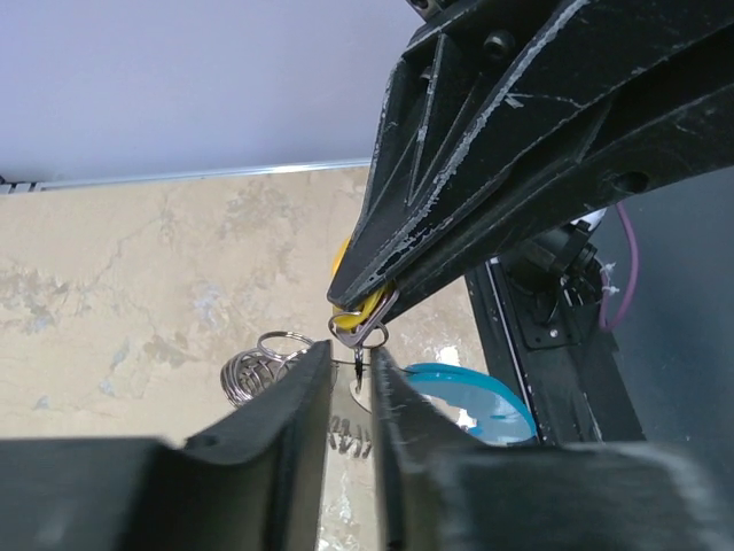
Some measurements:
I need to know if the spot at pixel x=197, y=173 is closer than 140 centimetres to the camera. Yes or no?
yes
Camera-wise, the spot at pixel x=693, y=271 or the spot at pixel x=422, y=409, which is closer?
Between the spot at pixel x=693, y=271 and the spot at pixel x=422, y=409, the one more in the foreground is the spot at pixel x=422, y=409.
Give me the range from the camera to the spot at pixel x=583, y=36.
The depth of the spot at pixel x=583, y=36 is 8.0 centimetres.
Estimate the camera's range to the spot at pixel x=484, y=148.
The camera sees the spot at pixel x=484, y=148 at a depth of 9.8 centimetres.
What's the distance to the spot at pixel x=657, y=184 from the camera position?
From the viewpoint of this photo, the spot at pixel x=657, y=184 is 9.9 centimetres away.
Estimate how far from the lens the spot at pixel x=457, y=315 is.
The range from the camera to the spot at pixel x=457, y=315 is 57.6 centimetres.
